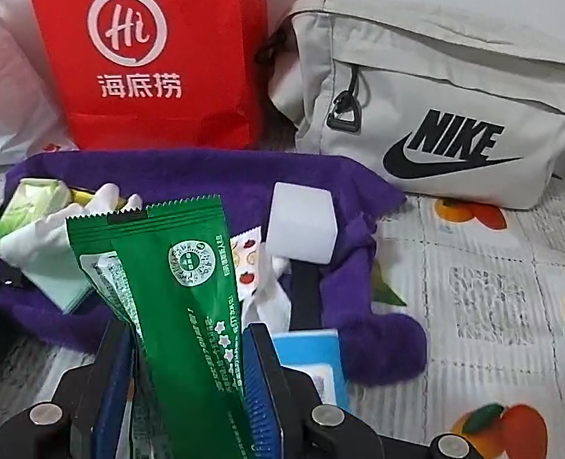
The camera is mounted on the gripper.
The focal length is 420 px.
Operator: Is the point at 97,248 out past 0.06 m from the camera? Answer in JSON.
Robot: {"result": true}
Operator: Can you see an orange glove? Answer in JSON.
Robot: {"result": false}
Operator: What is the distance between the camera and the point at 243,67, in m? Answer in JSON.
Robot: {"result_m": 0.380}
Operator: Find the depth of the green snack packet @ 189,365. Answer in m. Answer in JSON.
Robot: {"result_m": 0.113}
